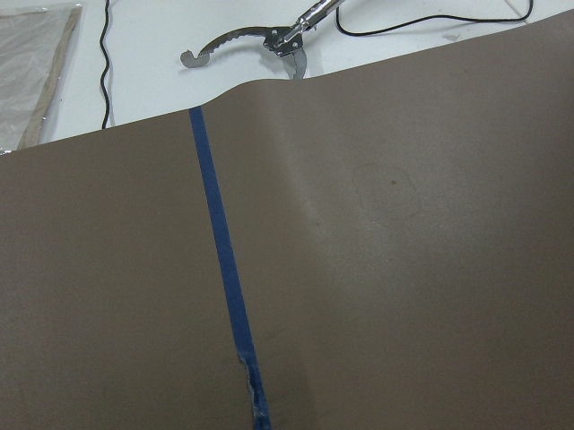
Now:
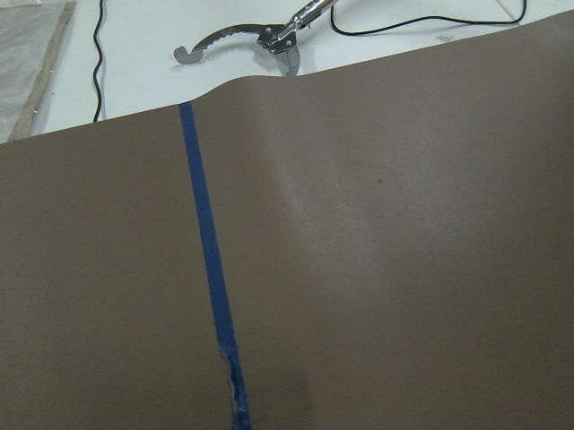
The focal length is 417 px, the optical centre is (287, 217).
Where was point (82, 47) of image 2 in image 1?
[89, 52]
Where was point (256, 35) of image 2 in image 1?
[262, 37]
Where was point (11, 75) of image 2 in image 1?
[19, 82]
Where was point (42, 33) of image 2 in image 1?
[49, 40]
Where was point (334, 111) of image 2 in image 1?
[345, 113]
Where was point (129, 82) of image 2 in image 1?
[136, 87]
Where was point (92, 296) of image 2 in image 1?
[109, 303]
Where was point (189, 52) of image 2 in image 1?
[196, 56]
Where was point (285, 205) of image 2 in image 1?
[299, 208]
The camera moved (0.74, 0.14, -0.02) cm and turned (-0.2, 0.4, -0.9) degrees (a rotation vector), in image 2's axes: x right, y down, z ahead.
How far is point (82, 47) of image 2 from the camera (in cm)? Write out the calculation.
Same point in image 1: (89, 52)
Lens distortion: small
Corrected for the turn = (89, 52) rotated by (0.2, -0.4, 0.9) degrees = (88, 47)
Disparity in x = 88 − 82 = 6 px, too small to triangulate
Estimated depth ≈ 54.2 cm
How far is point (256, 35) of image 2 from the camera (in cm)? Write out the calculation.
Same point in image 1: (262, 37)
Lens distortion: small
Corrected for the turn = (262, 37) rotated by (0.2, -0.4, 0.9) degrees = (262, 35)
Disparity in x = 262 − 256 = 6 px, too small to triangulate
Estimated depth ≈ 53.4 cm
